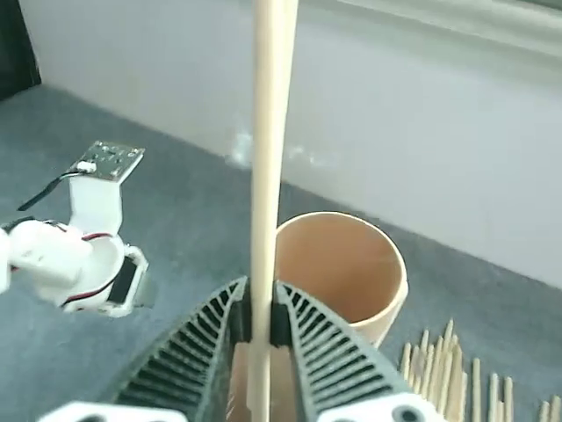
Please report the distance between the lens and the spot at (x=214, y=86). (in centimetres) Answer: 53.8 cm
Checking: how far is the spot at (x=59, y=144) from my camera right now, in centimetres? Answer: 55.6 cm
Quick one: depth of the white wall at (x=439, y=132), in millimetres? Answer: 441 mm
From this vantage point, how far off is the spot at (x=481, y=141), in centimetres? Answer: 42.7 cm
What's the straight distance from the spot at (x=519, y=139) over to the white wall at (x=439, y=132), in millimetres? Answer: 78 mm
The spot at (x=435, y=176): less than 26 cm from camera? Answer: nope
